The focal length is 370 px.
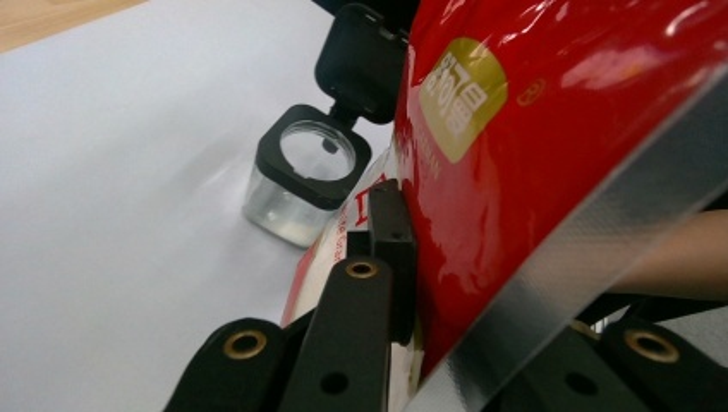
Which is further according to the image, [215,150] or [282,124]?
[215,150]

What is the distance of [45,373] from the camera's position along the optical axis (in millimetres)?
211

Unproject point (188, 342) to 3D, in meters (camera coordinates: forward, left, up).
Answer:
(0.247, 0.117, -0.091)

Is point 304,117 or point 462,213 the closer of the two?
point 462,213

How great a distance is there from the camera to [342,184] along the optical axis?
0.262 m

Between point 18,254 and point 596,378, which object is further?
point 18,254

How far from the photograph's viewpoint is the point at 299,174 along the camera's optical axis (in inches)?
9.93

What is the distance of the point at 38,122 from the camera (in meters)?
0.284

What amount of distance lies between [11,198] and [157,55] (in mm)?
186

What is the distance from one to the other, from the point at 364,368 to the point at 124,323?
247mm

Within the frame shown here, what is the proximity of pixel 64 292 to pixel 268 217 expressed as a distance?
0.451 ft

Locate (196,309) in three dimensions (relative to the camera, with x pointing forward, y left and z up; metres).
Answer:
(0.260, 0.117, -0.073)

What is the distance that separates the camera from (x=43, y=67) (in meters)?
0.310

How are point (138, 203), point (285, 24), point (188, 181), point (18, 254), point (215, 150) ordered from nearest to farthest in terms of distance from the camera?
1. point (18, 254)
2. point (138, 203)
3. point (188, 181)
4. point (215, 150)
5. point (285, 24)

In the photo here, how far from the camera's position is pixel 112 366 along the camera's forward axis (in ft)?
0.736

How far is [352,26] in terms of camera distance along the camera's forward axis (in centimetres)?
25.3

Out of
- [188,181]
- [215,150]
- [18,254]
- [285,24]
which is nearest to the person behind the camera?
[18,254]

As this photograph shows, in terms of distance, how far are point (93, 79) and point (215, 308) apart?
232 millimetres

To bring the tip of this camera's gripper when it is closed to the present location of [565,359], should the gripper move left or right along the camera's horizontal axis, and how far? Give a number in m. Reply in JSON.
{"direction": "right", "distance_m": 0.020}

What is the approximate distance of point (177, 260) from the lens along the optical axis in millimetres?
272

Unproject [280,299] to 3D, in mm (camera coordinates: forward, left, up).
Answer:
(287, 64, -72)

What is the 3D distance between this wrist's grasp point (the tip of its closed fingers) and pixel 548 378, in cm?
6.5

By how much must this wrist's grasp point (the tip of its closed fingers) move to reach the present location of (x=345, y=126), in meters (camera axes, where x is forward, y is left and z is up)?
(0.188, 0.024, 0.066)

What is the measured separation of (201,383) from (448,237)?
5.0 centimetres

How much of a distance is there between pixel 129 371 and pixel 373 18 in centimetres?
27.3

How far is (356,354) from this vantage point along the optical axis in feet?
0.182

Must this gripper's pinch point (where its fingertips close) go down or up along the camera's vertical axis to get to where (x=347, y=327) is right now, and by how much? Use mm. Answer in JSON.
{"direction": "down", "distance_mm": 18}
